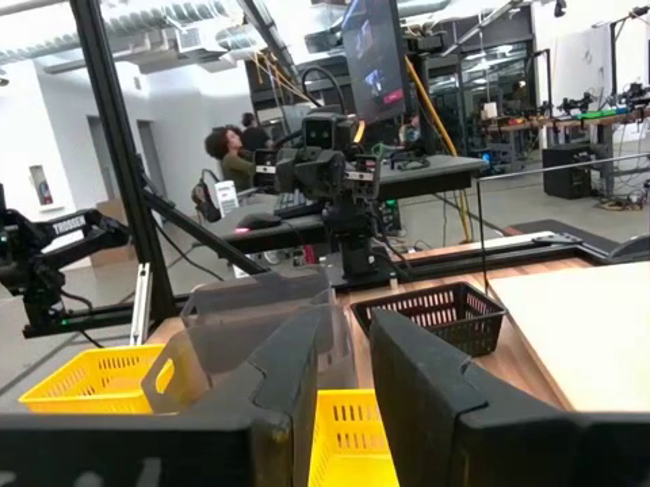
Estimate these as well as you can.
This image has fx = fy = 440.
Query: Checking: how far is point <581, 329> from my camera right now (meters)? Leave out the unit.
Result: 0.438
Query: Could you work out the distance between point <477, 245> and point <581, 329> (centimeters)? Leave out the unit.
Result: 41.7
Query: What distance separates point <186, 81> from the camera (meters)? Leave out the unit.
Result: 4.844
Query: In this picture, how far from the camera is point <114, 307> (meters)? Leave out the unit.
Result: 0.831
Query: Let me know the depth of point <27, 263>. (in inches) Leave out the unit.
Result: 29.9
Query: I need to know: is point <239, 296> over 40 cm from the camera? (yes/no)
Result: Yes
